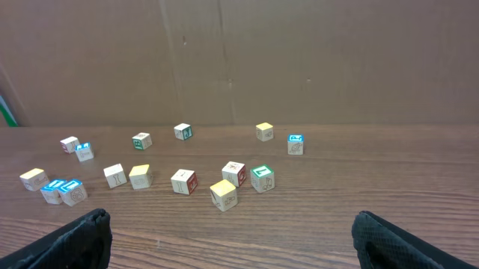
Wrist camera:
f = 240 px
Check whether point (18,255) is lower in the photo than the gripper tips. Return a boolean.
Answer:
True.
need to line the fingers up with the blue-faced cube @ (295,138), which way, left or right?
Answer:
Confirmed: right.
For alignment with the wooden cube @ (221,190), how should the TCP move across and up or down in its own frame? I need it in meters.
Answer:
To line the gripper up with the wooden cube @ (221,190) in its own frame, it should move 0.02 meters left and 0.16 meters down.
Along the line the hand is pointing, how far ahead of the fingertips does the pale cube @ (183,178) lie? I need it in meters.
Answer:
The pale cube @ (183,178): 0.26 meters.
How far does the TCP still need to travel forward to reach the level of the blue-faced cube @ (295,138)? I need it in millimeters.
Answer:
362 millimeters forward.
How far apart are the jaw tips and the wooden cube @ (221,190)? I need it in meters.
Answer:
Roughly 0.27 meters.
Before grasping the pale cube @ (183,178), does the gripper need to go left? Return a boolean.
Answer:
true
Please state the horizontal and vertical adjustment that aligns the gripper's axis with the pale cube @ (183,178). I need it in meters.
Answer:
In the gripper frame, pointing the fingers straight at the pale cube @ (183,178) calls for a shift of 0.09 meters left and 0.16 meters down.
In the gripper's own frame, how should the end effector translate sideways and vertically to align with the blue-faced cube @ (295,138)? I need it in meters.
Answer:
Move the gripper 0.11 meters right and 0.14 meters down.
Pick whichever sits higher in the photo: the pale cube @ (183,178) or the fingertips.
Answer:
In the photo, the pale cube @ (183,178) appears higher than the fingertips.
